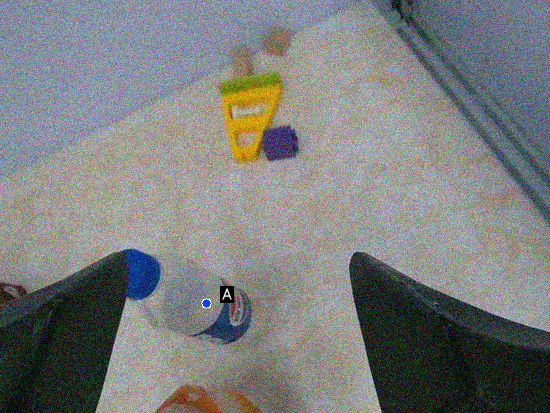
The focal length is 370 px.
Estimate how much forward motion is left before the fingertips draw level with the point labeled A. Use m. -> About 0.050 m.
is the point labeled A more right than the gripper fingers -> No.
